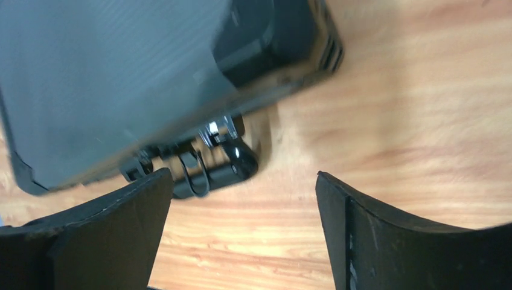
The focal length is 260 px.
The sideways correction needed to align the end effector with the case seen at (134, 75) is 73mm left.
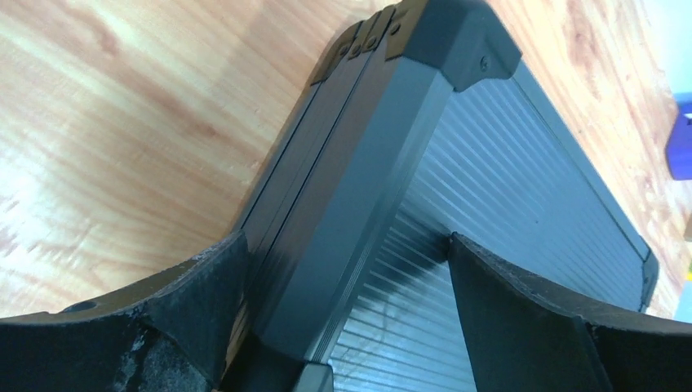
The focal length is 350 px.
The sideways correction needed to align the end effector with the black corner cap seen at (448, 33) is 37mm right.
